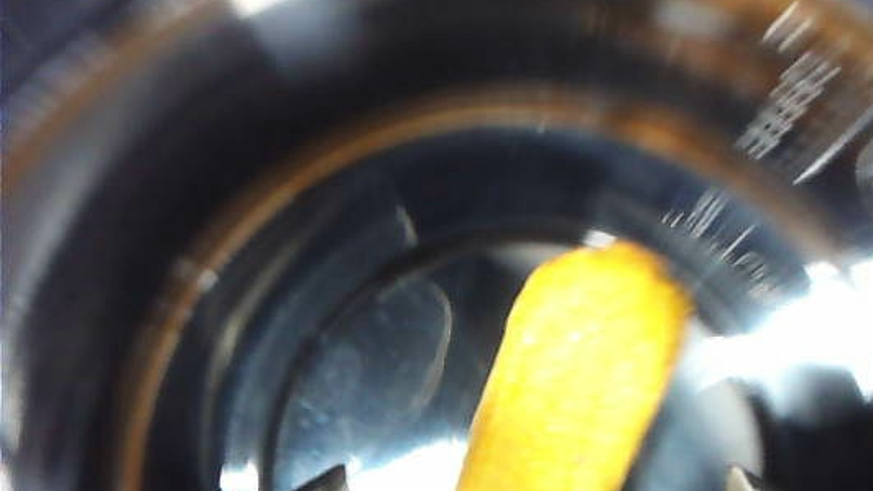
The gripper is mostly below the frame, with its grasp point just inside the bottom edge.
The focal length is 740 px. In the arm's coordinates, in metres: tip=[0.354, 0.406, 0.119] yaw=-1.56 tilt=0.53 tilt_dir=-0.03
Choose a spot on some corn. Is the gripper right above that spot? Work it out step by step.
Corn: at (586, 358)
Where the gripper would land: (536, 482)
Error right in the image: about 0.010 m
Error up in the image: about 0.025 m
Image right, in the arm's axes = (cos(yaw), sin(yaw)) = (cos(-1.56), sin(-1.56)) = (0.011, -1.000)
Image up, in the arm's axes = (-sin(yaw), cos(yaw)) = (1.000, 0.011)
Move = error right * image right + error up * image up = 0.010 * (0.011, -1.000) + 0.025 * (1.000, 0.011) = (0.025, -0.010) m
Goal = tip + move = (0.354, 0.406) + (0.025, -0.010) = (0.379, 0.396) m
Length of the move = sqrt(0.025^2 + (-0.010)^2) = 0.027 m
Lined up (within 0.02 m)? 0.027 >= 0.02, so no
